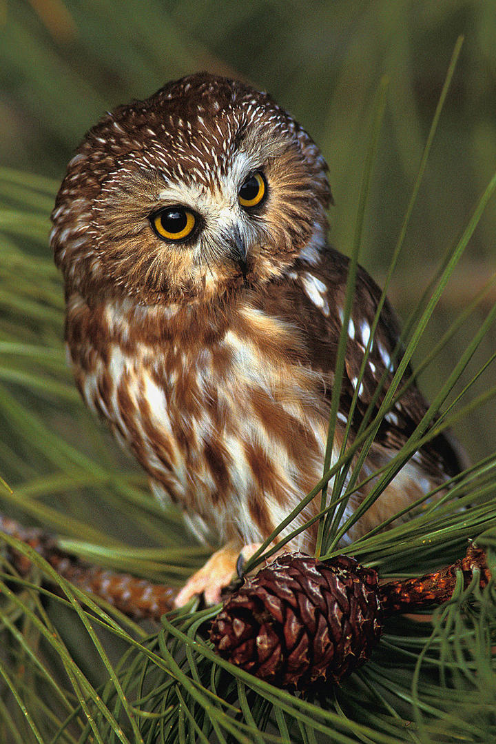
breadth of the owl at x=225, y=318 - 9 centimeters.
